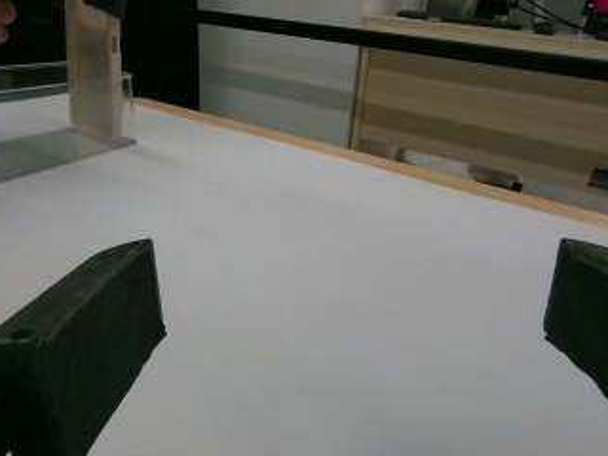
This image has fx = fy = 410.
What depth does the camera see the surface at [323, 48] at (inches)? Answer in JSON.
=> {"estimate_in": 58.9}
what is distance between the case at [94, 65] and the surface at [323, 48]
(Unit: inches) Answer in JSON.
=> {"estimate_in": 47.2}
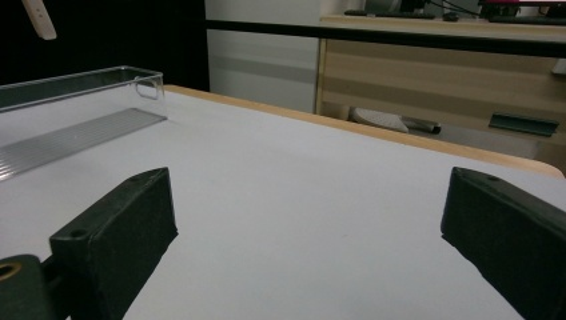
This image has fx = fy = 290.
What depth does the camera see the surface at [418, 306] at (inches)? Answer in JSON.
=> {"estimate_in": 7.4}
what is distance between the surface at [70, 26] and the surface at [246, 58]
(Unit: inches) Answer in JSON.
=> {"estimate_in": 34.2}
